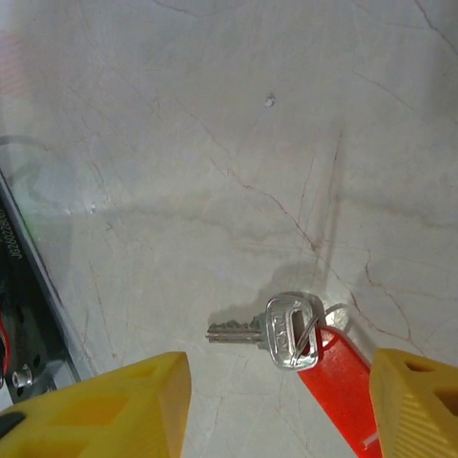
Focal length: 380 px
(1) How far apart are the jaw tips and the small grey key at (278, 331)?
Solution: 3.9 cm
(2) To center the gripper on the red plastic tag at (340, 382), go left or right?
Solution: right
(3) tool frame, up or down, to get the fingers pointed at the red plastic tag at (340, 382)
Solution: down
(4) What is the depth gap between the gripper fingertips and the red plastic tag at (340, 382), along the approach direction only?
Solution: 1.7 cm
